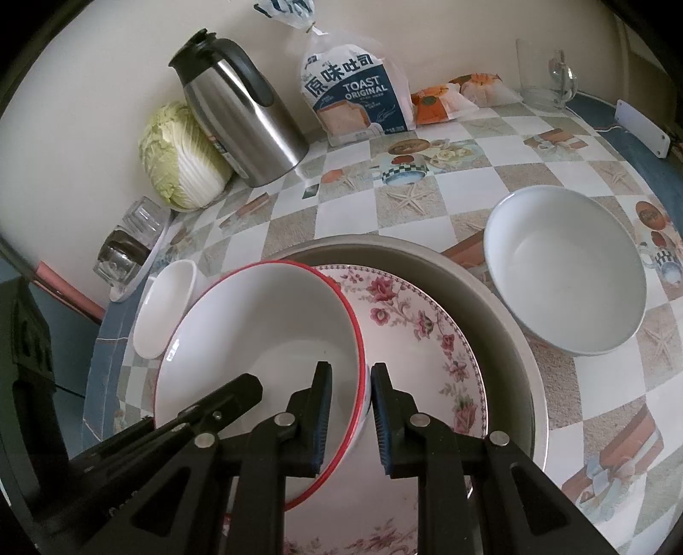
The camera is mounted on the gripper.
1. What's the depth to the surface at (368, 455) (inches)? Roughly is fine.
~5 in
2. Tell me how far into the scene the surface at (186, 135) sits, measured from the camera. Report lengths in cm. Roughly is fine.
~30 cm
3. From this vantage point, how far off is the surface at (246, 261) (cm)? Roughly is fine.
~29 cm
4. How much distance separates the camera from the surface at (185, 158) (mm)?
~319 mm
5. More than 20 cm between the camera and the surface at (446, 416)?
no
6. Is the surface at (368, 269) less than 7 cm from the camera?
no
